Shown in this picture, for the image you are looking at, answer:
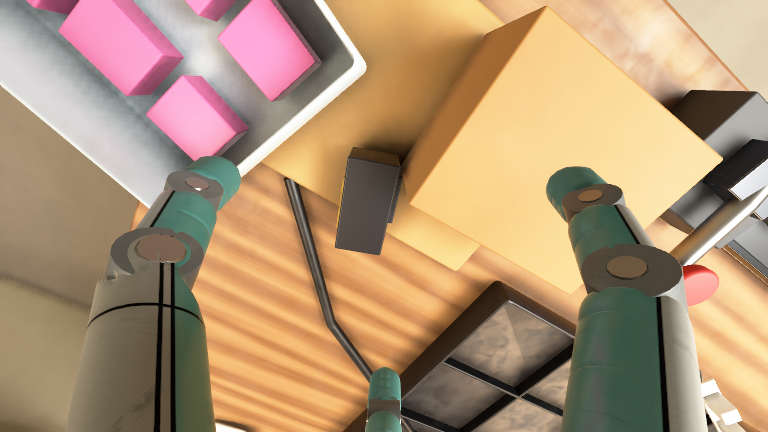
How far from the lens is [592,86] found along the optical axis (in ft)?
0.605

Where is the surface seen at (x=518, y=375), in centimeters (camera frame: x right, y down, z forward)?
(23.3, 27.6, 48.6)

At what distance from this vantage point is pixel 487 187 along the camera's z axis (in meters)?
0.214

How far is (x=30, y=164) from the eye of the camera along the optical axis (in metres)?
1.083

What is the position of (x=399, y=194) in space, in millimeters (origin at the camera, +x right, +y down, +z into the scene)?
(18, -26, 334)

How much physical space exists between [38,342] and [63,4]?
5.610 feet

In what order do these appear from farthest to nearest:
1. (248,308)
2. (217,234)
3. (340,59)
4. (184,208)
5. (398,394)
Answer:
(248,308), (217,234), (340,59), (398,394), (184,208)

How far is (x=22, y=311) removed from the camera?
1251mm

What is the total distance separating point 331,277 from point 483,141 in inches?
11.29

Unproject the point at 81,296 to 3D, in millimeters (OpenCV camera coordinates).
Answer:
(-1472, 392, 1365)

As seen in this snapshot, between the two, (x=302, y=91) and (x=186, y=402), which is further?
(x=302, y=91)

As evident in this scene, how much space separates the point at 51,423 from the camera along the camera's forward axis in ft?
3.454

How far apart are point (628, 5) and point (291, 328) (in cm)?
56.4

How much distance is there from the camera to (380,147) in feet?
1.018

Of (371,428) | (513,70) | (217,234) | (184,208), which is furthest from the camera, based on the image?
(217,234)

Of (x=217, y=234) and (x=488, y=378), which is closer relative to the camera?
(x=217, y=234)

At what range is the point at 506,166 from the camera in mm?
207

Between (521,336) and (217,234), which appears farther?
(521,336)

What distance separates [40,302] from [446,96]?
2027 millimetres

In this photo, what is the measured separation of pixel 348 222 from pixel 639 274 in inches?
10.00

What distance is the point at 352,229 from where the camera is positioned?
11.82 inches

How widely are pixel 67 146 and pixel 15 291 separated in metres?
0.827

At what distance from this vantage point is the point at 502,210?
0.731 feet
